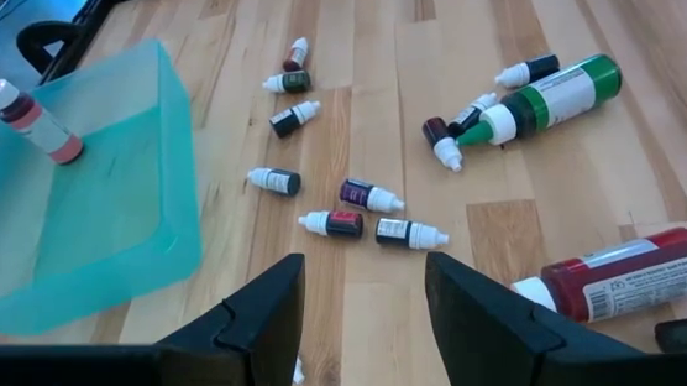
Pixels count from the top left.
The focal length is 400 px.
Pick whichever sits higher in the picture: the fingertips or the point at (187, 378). The fingertips are higher in the picture.
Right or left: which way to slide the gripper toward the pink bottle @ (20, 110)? Should be left.
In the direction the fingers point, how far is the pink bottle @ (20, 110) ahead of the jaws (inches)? Approx. 11.4 inches.
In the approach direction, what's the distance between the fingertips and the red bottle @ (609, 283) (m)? Estimated 0.084 metres.
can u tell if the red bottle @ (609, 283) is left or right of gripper Right!
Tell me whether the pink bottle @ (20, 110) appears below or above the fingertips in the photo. The pink bottle @ (20, 110) appears above the fingertips in the photo.
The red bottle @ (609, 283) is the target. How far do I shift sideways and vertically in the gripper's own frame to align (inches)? Shift 5.3 inches right and 2.2 inches down.
